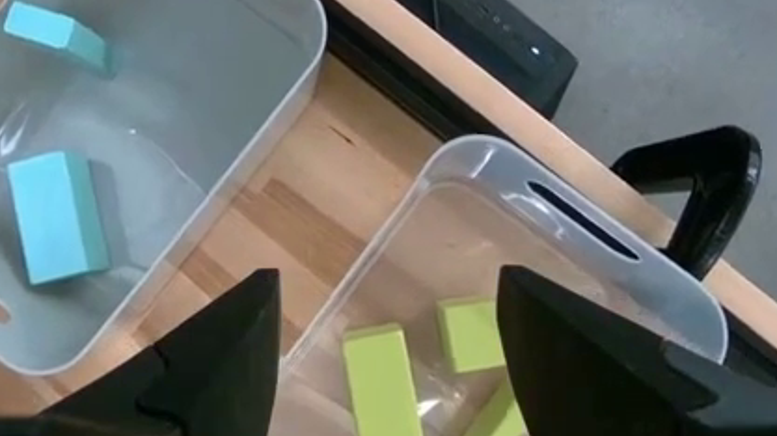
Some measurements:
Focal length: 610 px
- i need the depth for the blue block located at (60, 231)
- 28.9 centimeters
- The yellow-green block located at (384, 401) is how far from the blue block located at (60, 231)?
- 17.5 centimeters
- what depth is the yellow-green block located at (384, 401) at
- 28.2 centimeters
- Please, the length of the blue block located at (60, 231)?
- 6.1 centimeters
